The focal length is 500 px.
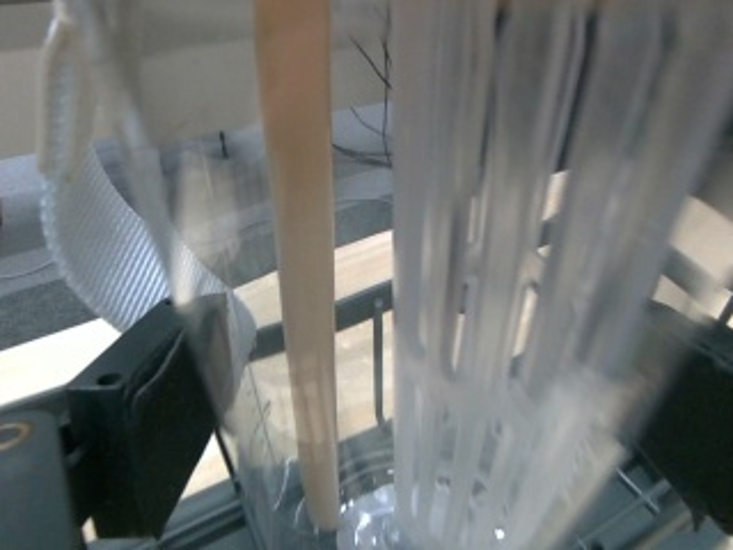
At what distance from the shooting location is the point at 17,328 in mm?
1191

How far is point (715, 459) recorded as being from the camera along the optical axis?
71mm

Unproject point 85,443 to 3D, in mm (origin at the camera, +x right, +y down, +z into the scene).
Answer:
(-37, 22, 66)

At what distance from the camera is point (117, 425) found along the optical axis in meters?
0.07

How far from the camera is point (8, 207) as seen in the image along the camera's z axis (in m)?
1.62

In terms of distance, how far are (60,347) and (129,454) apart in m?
0.26

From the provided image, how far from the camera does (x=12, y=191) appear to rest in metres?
1.70

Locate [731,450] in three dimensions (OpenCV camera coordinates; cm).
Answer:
(5.1, 2.5, 6.8)

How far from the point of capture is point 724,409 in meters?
0.07

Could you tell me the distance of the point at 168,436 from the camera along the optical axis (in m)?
0.08

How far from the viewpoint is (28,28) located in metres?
1.08

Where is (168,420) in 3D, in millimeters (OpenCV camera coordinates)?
(-30, 22, 76)

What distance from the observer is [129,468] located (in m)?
0.07
